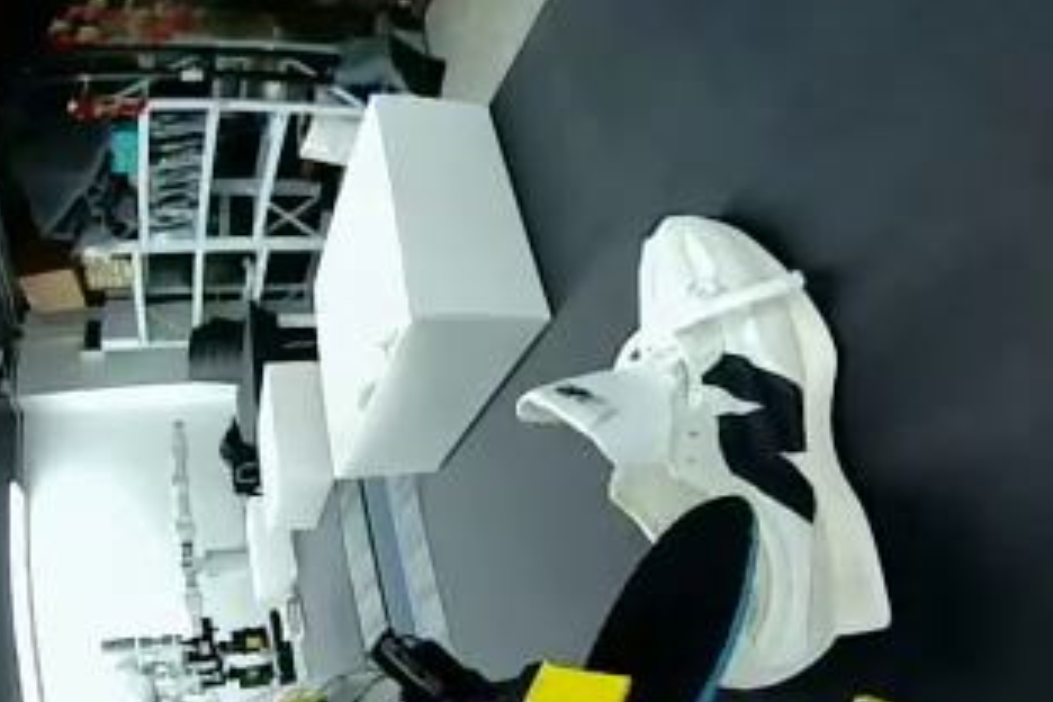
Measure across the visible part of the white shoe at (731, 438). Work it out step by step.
Actual size: about 21.3 cm
Endpoints: (642, 323), (878, 627)
Size in pixels = sqrt((878 - 642)^2 + (627 - 323)^2) = 385 px
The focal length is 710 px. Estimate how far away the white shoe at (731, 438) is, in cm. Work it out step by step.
Distance = focal length * actual size / size in pixels = 710 * 21.3 / 385 = 39.3 cm
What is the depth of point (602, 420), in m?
0.331
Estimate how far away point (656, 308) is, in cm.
42.9
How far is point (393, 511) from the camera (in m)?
1.160
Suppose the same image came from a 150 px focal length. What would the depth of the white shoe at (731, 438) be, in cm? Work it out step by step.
Distance = focal length * actual size / size in pixels = 150 * 21.3 / 385 = 8.3 cm
